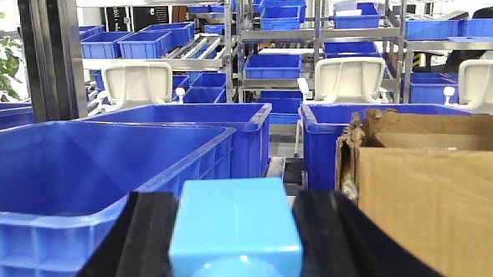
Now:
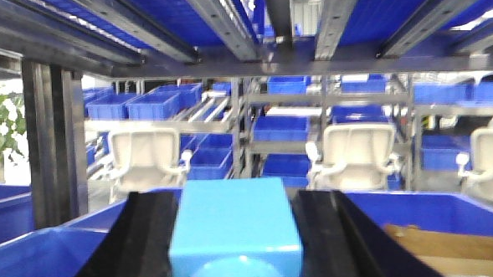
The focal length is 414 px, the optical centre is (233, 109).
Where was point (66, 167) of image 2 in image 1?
[65, 77]
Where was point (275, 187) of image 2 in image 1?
on the gripper
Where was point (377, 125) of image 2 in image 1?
[369, 58]
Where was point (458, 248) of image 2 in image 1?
[434, 122]
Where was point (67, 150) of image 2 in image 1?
[65, 60]
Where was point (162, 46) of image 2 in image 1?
out of view
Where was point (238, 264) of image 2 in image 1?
moved
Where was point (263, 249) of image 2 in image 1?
moved
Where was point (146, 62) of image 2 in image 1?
out of view
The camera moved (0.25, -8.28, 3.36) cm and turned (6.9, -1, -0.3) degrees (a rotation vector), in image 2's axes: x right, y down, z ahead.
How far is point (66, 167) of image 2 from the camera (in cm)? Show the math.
In image 1: (65, 77)
Lens distortion: small
With the camera's turn undone = (65, 77) rotated by (-6.9, 1, 0.3) degrees = (74, 126)
Parallax in y = 126 - 167 = -41 px
Pixels from centre = 126 - 109 = 17 px
Depth = (focal length * move down - pixels from centre * move ahead) / parallax = (414 * (-8.28) - 17 * 3.36) / (-41) = (-3427.92 - 57.12) / (-41) = -3485.04 / (-41) = 85.0 cm
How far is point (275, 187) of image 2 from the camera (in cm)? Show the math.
In image 1: it moves with the camera, so can't triangulate
Estimated depth: about 11.1 cm
